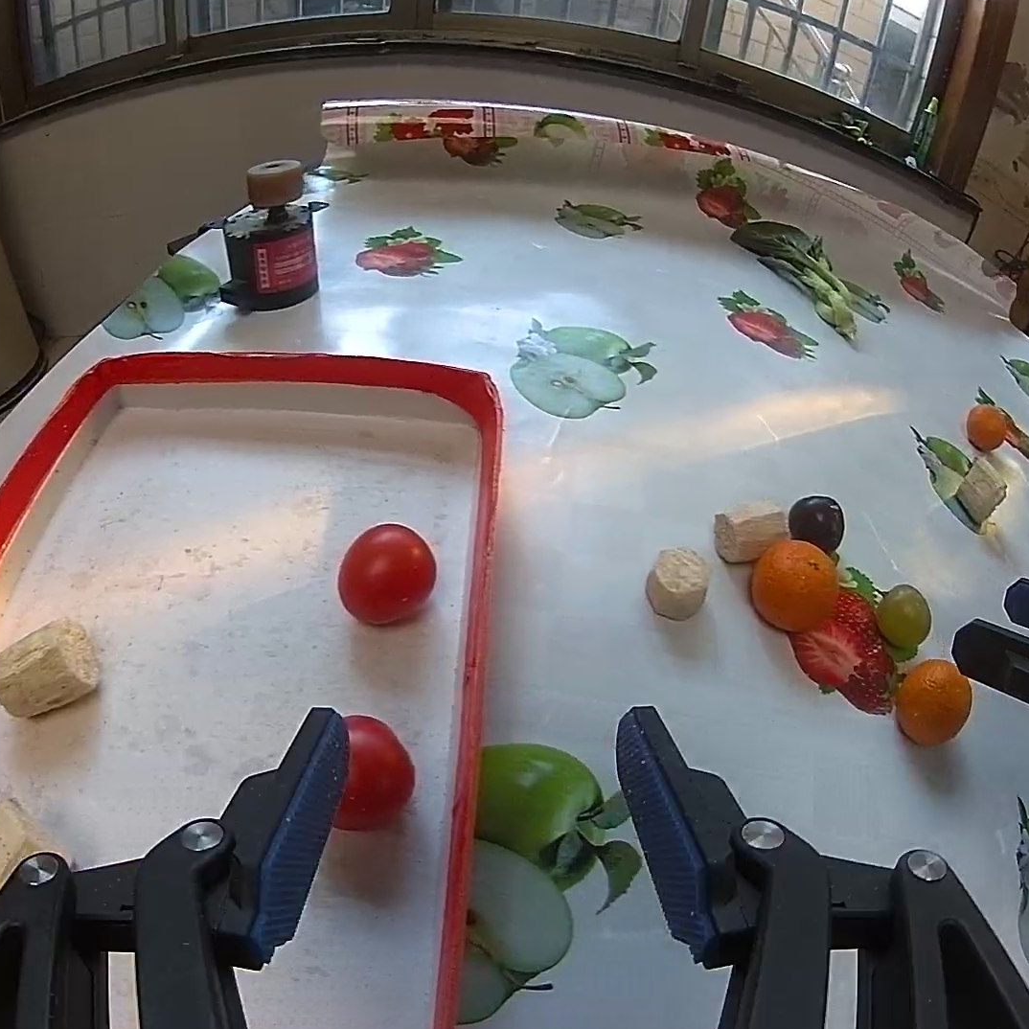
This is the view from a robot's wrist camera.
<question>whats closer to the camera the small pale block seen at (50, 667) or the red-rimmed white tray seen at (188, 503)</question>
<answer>The small pale block.</answer>
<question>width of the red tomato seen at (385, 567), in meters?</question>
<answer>0.031 meters.</answer>
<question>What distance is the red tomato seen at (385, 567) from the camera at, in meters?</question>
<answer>0.186 meters.</answer>
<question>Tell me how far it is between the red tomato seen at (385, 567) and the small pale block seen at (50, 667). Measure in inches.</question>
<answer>4.7 inches.</answer>
